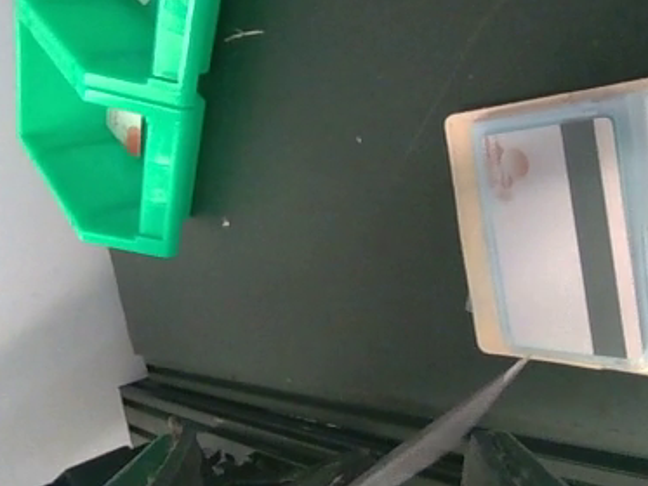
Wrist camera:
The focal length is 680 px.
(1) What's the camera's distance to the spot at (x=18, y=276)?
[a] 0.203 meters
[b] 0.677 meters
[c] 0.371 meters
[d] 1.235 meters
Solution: b
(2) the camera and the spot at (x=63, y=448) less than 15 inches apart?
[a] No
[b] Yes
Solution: a
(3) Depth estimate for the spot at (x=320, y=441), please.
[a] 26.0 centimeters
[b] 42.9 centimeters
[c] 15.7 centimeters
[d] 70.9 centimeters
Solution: b
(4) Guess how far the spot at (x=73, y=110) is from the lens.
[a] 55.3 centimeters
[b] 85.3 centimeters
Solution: a
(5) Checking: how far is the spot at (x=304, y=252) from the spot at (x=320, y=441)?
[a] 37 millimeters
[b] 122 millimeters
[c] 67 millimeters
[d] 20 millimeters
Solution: b
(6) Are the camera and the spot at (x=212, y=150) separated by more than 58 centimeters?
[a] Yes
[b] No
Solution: b
